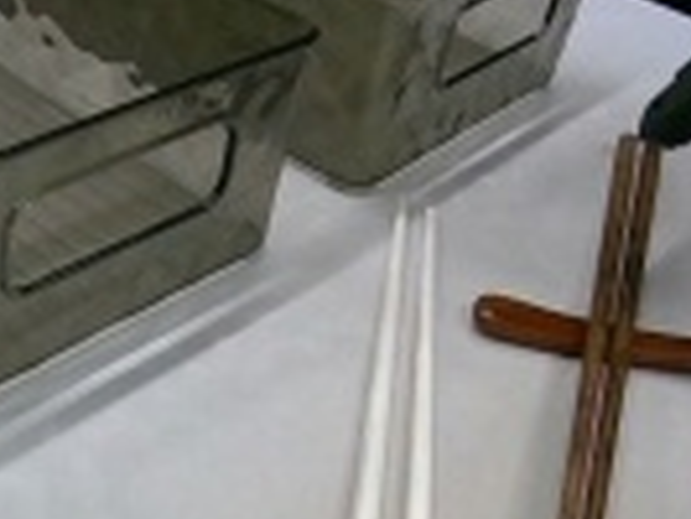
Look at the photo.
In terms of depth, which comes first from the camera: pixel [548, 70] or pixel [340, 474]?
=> Pixel [340, 474].
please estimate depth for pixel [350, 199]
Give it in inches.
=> About 16.4 inches.
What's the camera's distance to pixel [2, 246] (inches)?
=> I'd estimate 10.6 inches.
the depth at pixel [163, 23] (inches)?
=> That's 14.8 inches.
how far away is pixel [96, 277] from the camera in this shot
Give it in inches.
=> Depth: 12.1 inches.
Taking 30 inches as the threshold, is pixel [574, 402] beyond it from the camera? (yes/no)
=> no
